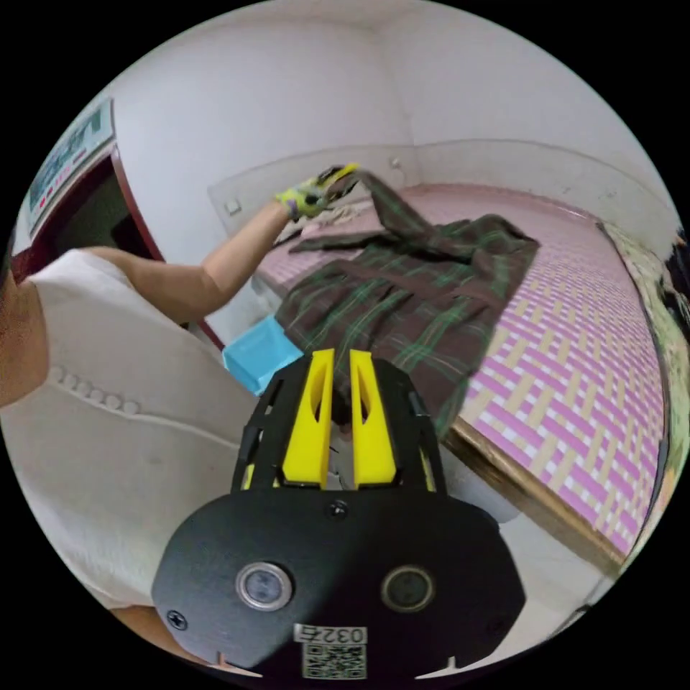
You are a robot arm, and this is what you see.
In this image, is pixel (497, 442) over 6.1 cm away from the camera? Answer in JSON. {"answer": true}
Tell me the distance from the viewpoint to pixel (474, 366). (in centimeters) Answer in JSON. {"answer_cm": 20.3}
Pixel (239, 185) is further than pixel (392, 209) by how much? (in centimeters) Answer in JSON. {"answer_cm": 55.4}
